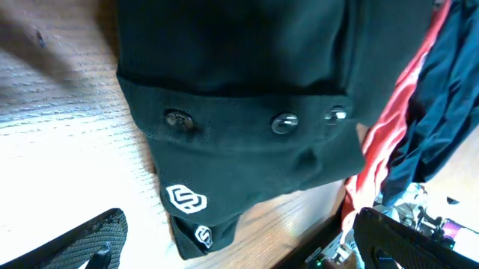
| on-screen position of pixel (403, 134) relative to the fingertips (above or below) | above |
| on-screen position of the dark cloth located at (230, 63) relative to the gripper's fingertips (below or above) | above |
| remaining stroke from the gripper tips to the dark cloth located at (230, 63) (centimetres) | 3 |
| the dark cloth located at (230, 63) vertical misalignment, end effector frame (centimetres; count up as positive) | 5 |
